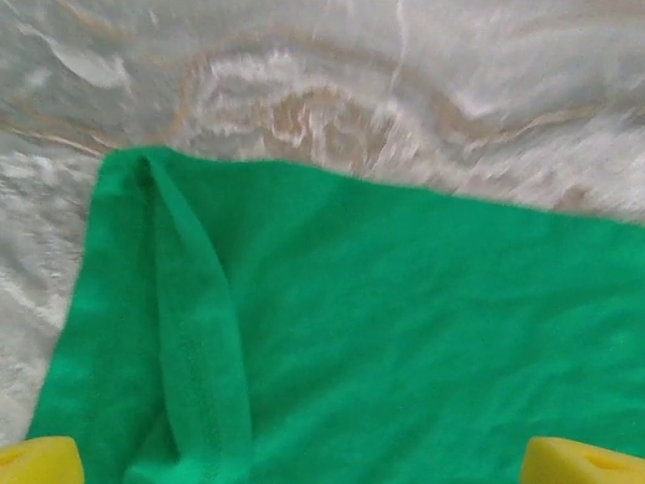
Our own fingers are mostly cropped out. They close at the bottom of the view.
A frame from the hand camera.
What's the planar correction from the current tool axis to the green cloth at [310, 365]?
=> 0.4cm right and 3.5cm down.
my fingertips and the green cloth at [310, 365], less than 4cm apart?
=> No.
